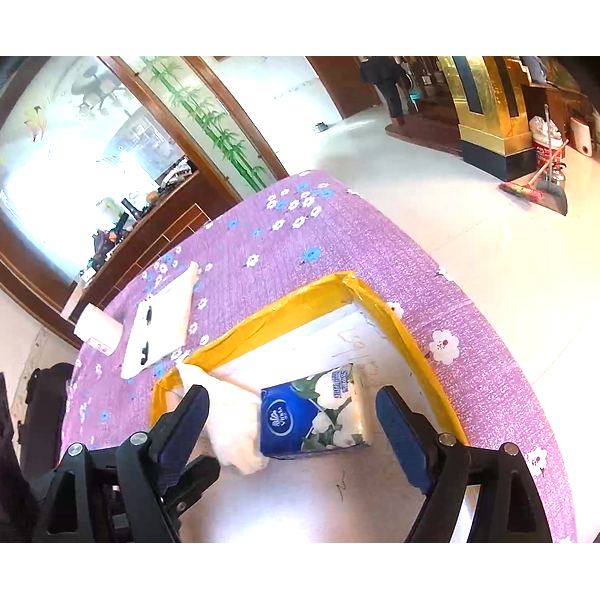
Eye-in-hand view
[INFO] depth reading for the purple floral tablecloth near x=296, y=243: 31 cm
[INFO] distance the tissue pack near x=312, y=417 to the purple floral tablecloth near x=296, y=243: 23 cm
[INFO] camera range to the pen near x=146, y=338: 37 cm
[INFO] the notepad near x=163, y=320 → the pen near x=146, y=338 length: 5 cm
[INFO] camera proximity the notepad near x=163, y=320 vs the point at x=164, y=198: the notepad near x=163, y=320
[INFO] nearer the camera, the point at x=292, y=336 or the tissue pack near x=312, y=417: the tissue pack near x=312, y=417
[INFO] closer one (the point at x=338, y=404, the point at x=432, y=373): the point at x=432, y=373
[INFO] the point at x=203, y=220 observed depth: 101 cm
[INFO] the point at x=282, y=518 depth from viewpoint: 12 cm
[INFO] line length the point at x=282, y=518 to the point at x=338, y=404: 10 cm
